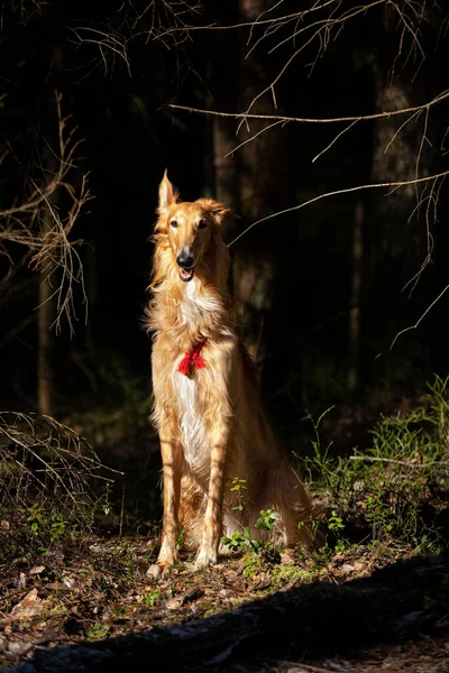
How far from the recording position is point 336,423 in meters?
19.5

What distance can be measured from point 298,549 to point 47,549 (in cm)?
172

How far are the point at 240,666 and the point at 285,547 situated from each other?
3653 mm

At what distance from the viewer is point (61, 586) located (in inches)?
434

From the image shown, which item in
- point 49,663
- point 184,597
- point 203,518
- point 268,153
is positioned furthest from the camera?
point 268,153

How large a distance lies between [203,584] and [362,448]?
677 cm

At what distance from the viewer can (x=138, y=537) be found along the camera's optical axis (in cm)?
1362

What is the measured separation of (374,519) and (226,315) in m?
1.70

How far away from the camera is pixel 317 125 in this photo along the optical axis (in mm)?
35156

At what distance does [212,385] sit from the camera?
39.2 ft

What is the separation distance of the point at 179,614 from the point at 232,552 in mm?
1975

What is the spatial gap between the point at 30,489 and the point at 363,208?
51.8 feet

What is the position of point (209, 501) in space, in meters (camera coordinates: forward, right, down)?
(11.96, -0.10, 1.10)

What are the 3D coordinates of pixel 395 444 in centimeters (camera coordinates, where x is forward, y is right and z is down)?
(1445, 137, 87)

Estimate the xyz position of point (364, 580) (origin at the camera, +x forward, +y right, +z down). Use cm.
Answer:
(1126, 87, 152)

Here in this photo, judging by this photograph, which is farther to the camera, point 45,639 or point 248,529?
point 248,529

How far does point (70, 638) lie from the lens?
9.61 m

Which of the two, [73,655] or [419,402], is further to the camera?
[419,402]

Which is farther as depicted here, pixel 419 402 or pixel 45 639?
pixel 419 402

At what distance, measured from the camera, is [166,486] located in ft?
40.1

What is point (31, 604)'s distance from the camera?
1055 cm

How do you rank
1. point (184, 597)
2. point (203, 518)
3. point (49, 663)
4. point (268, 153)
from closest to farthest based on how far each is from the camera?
1. point (49, 663)
2. point (184, 597)
3. point (203, 518)
4. point (268, 153)

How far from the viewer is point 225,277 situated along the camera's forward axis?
482 inches
